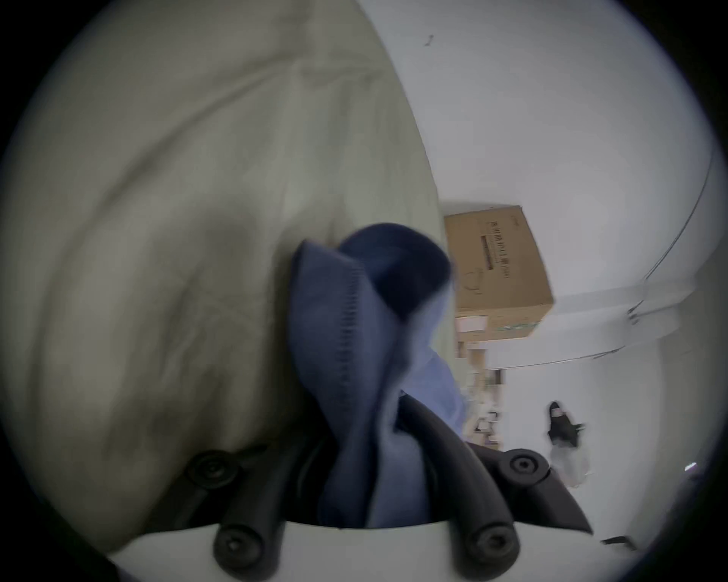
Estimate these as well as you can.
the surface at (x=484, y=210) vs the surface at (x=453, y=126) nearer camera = surface at (x=453, y=126)
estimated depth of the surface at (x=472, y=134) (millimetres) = 680
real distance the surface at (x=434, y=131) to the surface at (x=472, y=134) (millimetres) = 168
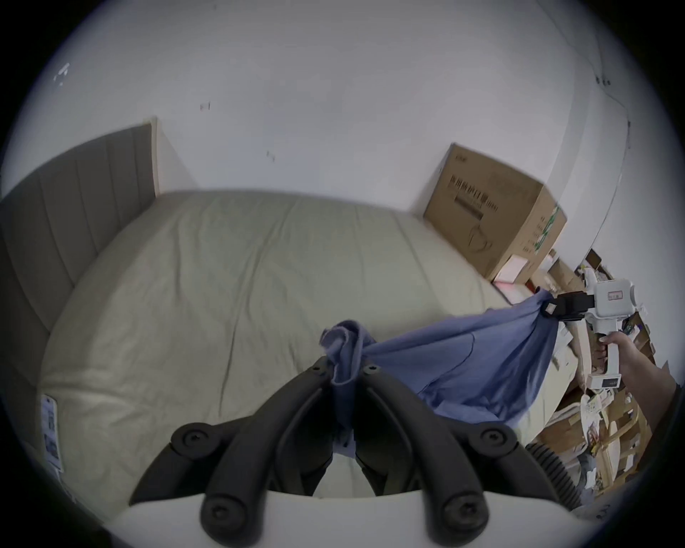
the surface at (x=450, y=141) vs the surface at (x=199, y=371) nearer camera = surface at (x=199, y=371)
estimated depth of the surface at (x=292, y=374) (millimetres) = 330
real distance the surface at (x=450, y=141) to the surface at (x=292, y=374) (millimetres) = 1274
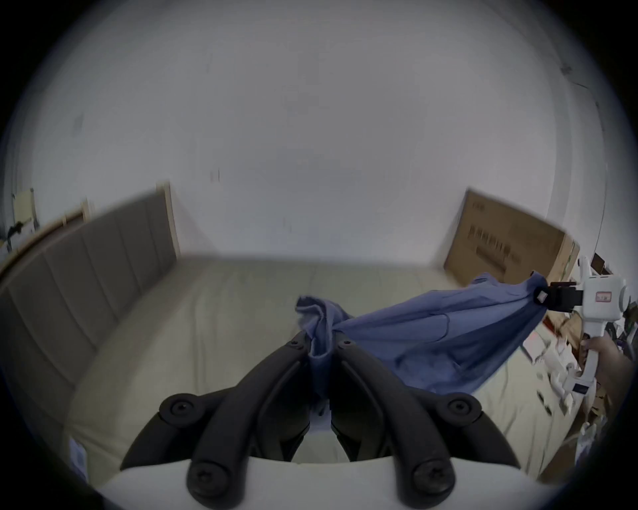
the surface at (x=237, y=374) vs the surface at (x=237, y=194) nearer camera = surface at (x=237, y=374)
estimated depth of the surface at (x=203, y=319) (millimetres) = 399
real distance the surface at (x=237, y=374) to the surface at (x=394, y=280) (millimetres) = 560
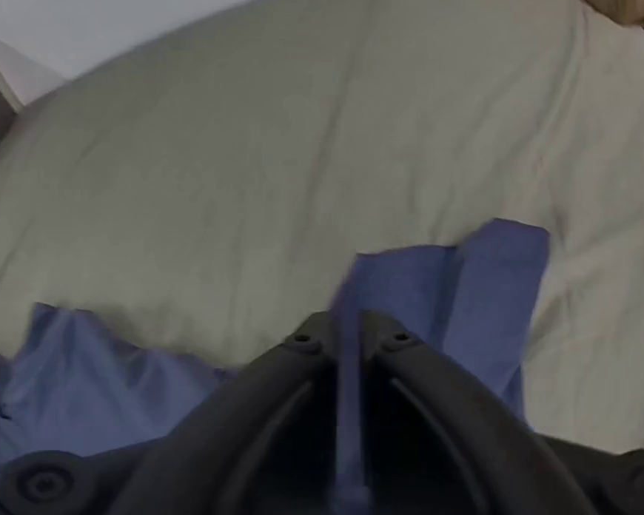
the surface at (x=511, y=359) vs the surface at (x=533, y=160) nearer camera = surface at (x=511, y=359)
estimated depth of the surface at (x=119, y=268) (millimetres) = 415
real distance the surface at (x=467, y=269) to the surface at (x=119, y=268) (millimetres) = 338
